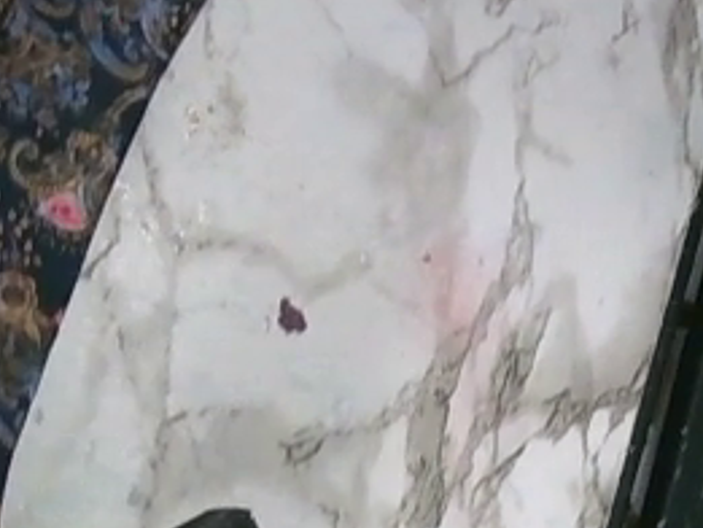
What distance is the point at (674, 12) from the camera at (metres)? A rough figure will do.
0.40 metres
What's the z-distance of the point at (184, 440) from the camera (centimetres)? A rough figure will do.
26 centimetres
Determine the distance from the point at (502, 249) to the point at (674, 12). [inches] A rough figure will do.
5 inches
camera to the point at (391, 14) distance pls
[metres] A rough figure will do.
0.31 metres
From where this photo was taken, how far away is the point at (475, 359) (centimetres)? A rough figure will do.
32 centimetres
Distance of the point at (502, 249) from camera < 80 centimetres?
yep
